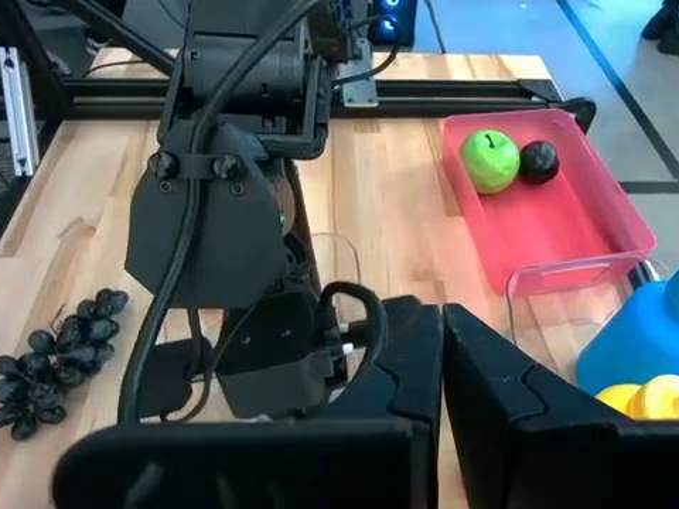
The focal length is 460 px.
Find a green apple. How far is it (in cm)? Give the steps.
Location: (488, 153)
Edges: (478, 132), (506, 186)
Apparent size = √((506 - 478)² + (186 - 132)²) = 61 px
Real size ≈ 7.6 cm
Distance from the camera = focal length × real size / apparent size = 460 × 7.6 / 61 = 57.3 cm
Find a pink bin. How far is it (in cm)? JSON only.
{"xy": [565, 219], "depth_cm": 60.5}
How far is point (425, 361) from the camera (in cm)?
7.5
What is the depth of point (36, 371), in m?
0.381
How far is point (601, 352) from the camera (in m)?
0.426
